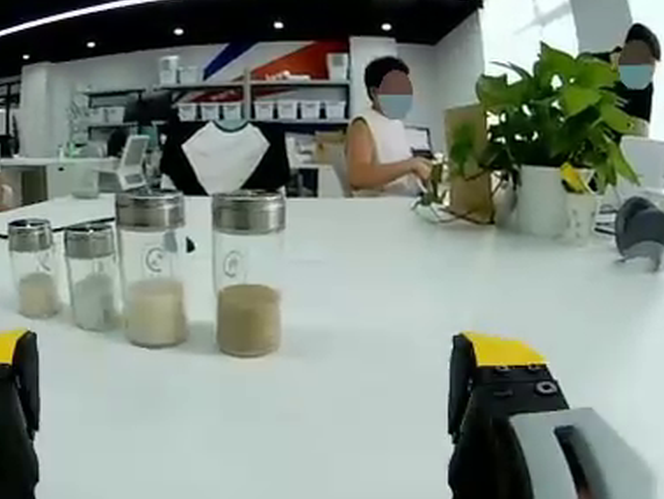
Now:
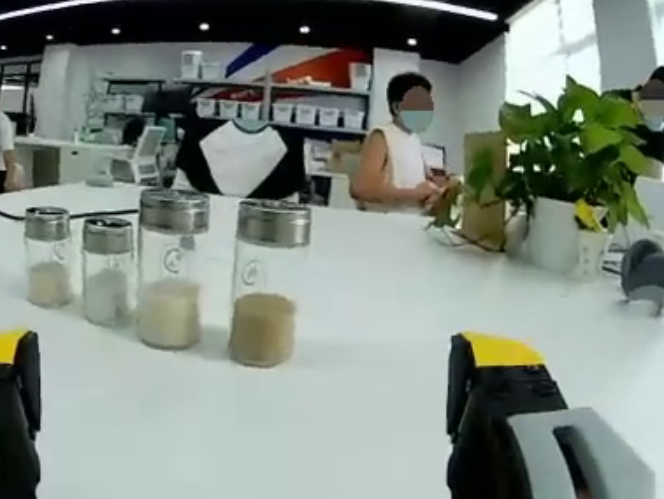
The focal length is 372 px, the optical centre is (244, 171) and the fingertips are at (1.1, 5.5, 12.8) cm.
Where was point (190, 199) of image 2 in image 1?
[164, 195]
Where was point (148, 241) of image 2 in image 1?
[128, 242]
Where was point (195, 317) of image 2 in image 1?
[182, 314]
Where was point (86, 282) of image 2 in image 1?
[73, 289]
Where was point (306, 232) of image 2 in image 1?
[280, 217]
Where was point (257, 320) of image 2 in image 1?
[242, 312]
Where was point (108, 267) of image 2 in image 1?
[92, 272]
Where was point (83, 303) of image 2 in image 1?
[72, 310]
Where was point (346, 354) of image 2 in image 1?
[337, 339]
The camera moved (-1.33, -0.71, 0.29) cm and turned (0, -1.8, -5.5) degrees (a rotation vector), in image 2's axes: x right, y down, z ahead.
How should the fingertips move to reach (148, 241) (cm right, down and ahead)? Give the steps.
Same point in image 1: (128, 242)
Lens distortion: too large to triangulate
Depth ≈ 25.8 cm
Right of the camera ≈ -6.9 cm
Down from the camera ≈ 5.1 cm
From the fingertips = (right, down, depth) - fingertips = (-6.9, 5.1, 25.8) - (1.1, 5.5, 12.8) = (-8.0, -0.4, 13.0) cm
Between the fingers? no
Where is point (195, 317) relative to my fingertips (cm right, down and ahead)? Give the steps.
Same point in image 1: (182, 314)
Lens distortion: too large to triangulate
Depth ≈ 27.2 cm
Right of the camera ≈ -3.8 cm
Down from the camera ≈ 11.4 cm
From the fingertips = (right, down, depth) - fingertips = (-3.8, 11.4, 27.2) - (1.1, 5.5, 12.8) = (-4.9, 5.9, 14.4) cm
Between the fingers? no
